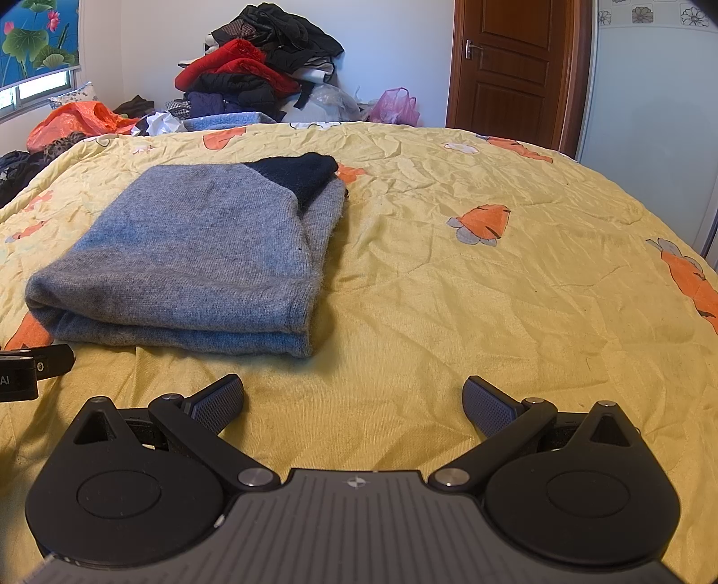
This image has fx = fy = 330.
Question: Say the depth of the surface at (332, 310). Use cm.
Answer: 18.5 cm

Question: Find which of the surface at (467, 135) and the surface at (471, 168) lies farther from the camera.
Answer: the surface at (467, 135)

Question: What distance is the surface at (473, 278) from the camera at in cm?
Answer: 21.1 cm

